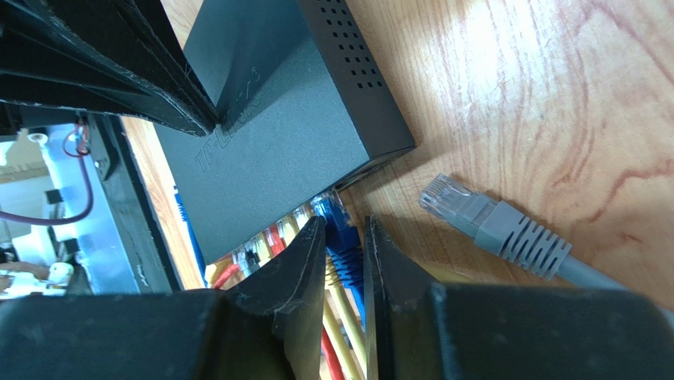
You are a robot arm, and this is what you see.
> Seen from the camera, which is farther off, the spot at pixel x=338, y=161 or the spot at pixel x=541, y=341? Answer in a sentence.
Measured from the camera, the farther of the spot at pixel x=338, y=161 and the spot at pixel x=541, y=341 is the spot at pixel x=338, y=161.
> how far away is the spot at pixel x=402, y=38 from the camera in this shot
Answer in a sentence.
The distance between the lens and the spot at pixel x=402, y=38 is 124 mm.
> Looking at this photo, what's the depth of the spot at pixel x=458, y=154? Answer in a sentence.
The distance from the camera to the spot at pixel x=458, y=154 is 120 mm.
> What's the camera depth reading for the spot at pixel x=136, y=81? Answer in a sentence.
The spot at pixel x=136, y=81 is at a depth of 133 mm.
> distance camera the spot at pixel x=353, y=177
Answer in a sentence.
The z-distance from the camera to the spot at pixel x=353, y=177 is 131 mm.
> How far from the camera would you say the spot at pixel x=315, y=84 is? Answer in a sentence.
The spot at pixel x=315, y=84 lies at roughly 121 mm from the camera.
> What's the distance between the spot at pixel x=402, y=38 and the spot at pixel x=136, y=81? Answer in a sentence.
The real-world distance between the spot at pixel x=402, y=38 and the spot at pixel x=136, y=81 is approximately 95 mm.
